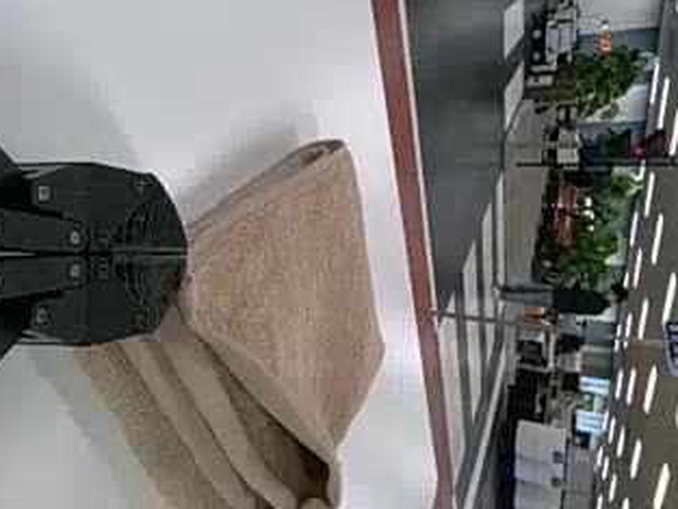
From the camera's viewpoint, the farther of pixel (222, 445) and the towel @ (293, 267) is the towel @ (293, 267).
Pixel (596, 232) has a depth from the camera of 317.2 inches.
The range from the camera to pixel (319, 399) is 13.3 inches.
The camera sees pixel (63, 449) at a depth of 8.2 inches.
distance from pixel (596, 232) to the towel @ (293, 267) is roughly 353.6 inches
